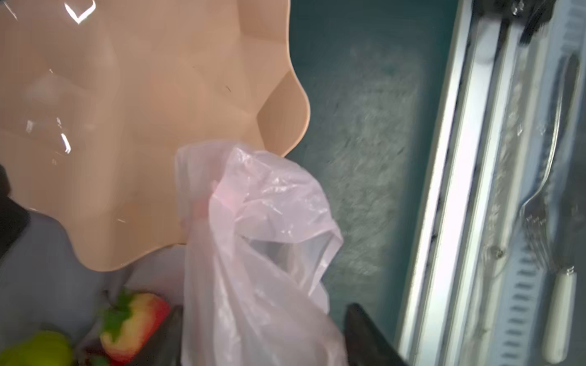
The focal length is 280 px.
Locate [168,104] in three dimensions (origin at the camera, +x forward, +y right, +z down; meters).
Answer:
(0.238, -0.115, -0.067)

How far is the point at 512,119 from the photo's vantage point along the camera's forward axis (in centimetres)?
29.0

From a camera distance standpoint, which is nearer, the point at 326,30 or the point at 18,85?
the point at 18,85

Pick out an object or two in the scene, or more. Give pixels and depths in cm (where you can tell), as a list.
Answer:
- strawberry (131, 324): 19.9 cm
- bag (260, 247)
- peach bowl (131, 97): 23.1 cm

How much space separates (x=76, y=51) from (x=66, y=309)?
0.22 metres

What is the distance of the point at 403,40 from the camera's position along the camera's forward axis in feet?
0.90

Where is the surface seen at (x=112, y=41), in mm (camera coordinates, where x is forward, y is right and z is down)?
(214, -153, -112)

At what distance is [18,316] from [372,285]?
335 mm

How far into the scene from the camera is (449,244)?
29.3 cm

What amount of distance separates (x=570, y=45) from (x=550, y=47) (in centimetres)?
2.1

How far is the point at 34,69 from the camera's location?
0.621 feet

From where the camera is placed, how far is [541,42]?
288 millimetres

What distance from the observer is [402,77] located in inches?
10.86

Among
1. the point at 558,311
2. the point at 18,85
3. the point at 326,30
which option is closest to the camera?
the point at 18,85

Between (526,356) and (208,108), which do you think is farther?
(526,356)

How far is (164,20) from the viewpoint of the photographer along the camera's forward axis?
21.8 cm

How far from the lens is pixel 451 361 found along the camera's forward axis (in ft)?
0.99

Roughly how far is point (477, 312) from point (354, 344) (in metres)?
0.29
